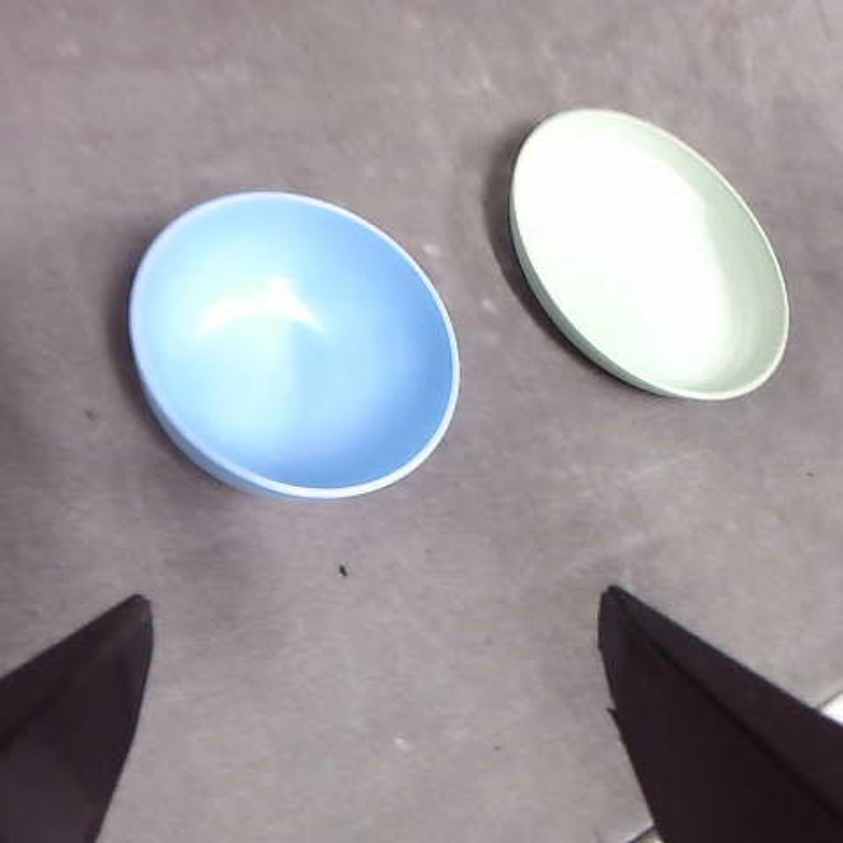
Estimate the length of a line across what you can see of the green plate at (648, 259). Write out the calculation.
Actual size ≈ 19.8 cm
Edges: (528, 139), (766, 377)
Apparent size = √((766 - 528)² + (377 - 139)²) = 337 px
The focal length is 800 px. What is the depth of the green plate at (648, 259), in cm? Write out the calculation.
Distance = focal length × actual size / apparent size = 800 × 19.8 / 337 = 47.0 cm
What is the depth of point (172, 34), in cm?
42.6
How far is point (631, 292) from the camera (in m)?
0.485
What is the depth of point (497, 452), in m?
0.403
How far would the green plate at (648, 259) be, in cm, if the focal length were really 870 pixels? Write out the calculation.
Distance = focal length × actual size / apparent size = 870 × 19.8 / 337 = 51.1 cm
